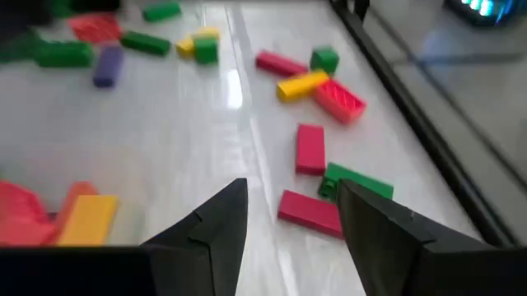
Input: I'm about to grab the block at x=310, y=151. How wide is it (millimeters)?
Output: 30
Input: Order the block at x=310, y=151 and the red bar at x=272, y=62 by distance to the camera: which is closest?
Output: block
